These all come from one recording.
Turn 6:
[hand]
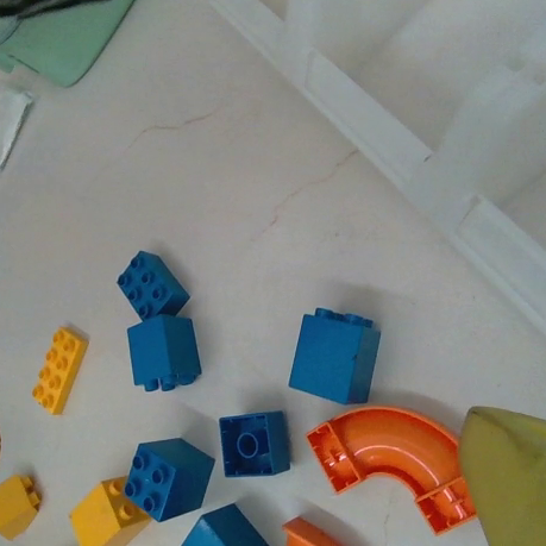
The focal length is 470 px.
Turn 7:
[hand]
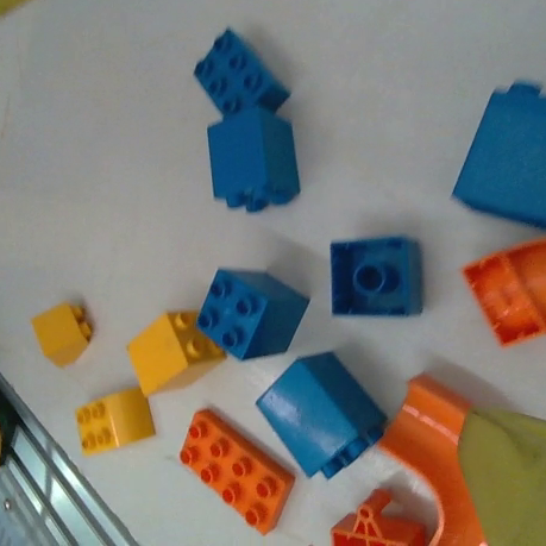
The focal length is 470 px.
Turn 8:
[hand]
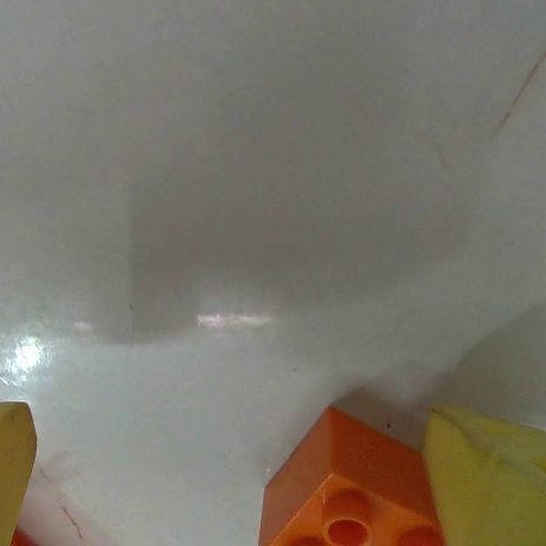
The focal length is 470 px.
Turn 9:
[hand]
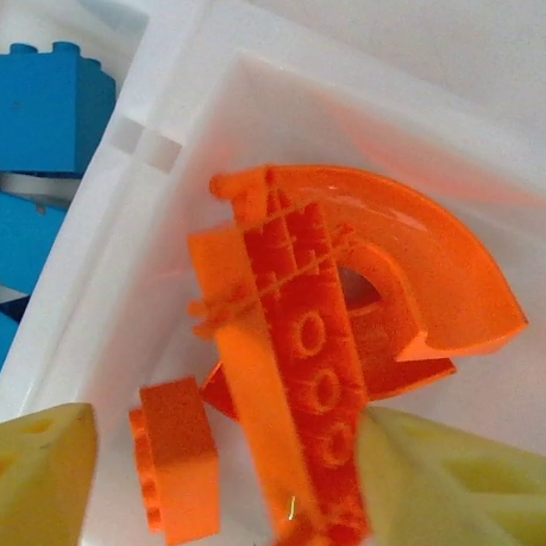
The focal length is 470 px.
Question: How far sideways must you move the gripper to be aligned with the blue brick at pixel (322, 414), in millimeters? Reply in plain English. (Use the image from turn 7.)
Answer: Taken left-right from the claw, the blue brick at pixel (322, 414) is located 38 mm right.

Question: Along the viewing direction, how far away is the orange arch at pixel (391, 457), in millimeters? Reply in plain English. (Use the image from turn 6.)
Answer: In camera coordinates, the orange arch at pixel (391, 457) has a depth of 222 mm.

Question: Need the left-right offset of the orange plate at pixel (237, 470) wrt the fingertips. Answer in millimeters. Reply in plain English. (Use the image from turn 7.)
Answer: Taken left-right from the claw, the orange plate at pixel (237, 470) is located 5 mm right.

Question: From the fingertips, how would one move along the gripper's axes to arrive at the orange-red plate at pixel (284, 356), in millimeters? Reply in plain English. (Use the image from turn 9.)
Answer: The TCP reaches the orange-red plate at pixel (284, 356) after a tool-frame translation of 13 mm right, 2 mm up and 21 mm forward.

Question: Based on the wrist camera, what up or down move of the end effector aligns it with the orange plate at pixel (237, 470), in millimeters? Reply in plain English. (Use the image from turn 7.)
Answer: In the gripper frame, the vertical correction needed to align with the orange plate at pixel (237, 470) is 130 mm down.

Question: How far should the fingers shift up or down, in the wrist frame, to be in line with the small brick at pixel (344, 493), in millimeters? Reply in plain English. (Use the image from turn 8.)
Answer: The up/down offset of the small brick at pixel (344, 493) from the tool axis, in the end effector's frame, is 7 mm down.

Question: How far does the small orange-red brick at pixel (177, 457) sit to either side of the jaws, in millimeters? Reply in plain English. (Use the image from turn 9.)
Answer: Measured sideways from the fingers, the position of the small orange-red brick at pixel (177, 457) is 15 mm left.

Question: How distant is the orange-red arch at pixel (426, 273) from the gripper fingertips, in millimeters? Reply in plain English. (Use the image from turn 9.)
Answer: The distance from the fingertips to the orange-red arch at pixel (426, 273) is 77 mm.

